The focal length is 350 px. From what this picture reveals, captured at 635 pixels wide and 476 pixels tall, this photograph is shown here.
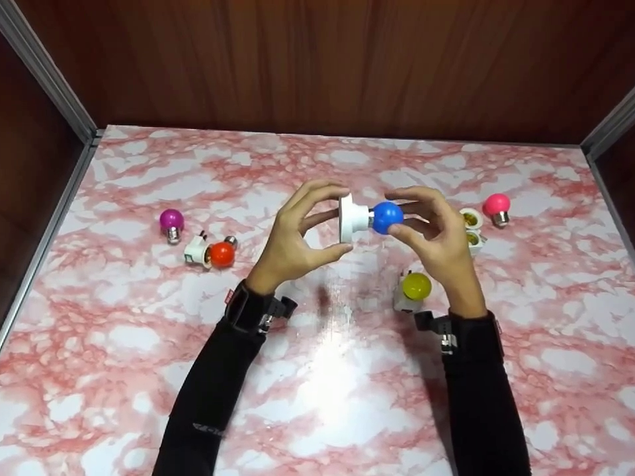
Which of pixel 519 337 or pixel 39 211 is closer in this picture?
pixel 519 337

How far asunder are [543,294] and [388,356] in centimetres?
30.9

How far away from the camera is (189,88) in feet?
2.42

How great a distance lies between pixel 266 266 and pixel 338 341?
0.22m

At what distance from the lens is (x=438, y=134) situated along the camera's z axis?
2.741 feet

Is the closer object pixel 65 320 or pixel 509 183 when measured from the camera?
pixel 65 320

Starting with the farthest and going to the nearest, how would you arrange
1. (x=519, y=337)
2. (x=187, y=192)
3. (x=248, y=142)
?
(x=248, y=142) → (x=187, y=192) → (x=519, y=337)

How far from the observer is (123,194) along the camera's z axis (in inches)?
27.69

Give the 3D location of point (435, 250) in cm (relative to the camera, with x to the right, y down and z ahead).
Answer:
(14.4, 1.5, 43.4)

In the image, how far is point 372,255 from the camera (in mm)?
664

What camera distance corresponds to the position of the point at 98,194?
702 mm

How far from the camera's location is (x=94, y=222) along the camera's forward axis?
671mm

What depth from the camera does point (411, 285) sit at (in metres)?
0.56

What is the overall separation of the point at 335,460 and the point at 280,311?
9.13 inches

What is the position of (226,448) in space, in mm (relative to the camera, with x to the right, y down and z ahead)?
(-132, 305, 495)

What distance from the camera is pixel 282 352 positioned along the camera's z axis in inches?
22.35

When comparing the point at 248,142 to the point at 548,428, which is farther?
the point at 248,142

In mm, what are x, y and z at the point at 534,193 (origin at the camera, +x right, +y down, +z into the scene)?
(455, -94, 758)

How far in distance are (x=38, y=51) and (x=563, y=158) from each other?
43.63 inches

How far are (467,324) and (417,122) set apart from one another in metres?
0.52

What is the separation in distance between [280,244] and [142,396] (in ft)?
1.11

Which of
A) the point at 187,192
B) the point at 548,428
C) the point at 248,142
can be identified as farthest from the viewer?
the point at 248,142

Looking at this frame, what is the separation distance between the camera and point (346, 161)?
779 millimetres
